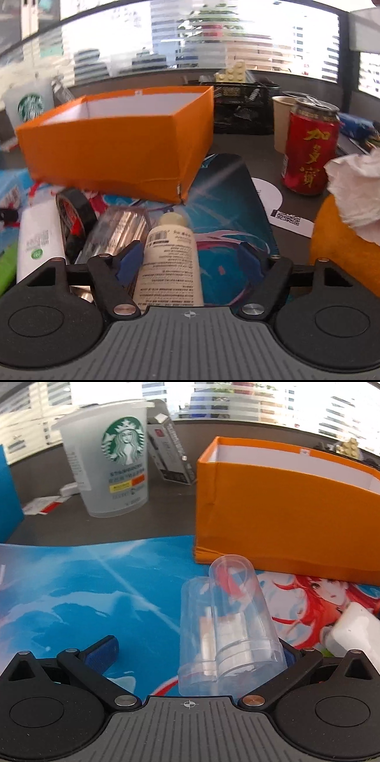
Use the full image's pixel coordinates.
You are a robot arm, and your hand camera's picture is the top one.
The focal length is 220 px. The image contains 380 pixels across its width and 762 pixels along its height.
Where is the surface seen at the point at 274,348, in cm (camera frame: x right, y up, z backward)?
(2.0, -3.8, -3.9)

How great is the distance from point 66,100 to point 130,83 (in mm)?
173

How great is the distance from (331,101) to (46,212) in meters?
0.647

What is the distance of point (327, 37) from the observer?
36.9cm

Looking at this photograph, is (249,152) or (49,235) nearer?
(49,235)

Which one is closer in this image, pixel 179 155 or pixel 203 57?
pixel 179 155

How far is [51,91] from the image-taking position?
419mm

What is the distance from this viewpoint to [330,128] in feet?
0.647

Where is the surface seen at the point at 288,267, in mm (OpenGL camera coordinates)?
(41, -32, -80)

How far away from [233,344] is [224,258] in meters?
0.146

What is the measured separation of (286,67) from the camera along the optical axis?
1.453 ft

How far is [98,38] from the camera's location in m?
0.442

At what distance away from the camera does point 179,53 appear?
459mm

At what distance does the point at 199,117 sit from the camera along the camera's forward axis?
10.78 inches

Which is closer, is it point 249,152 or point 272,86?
point 249,152

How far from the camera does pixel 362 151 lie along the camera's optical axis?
271mm

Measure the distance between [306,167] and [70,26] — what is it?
0.665 meters
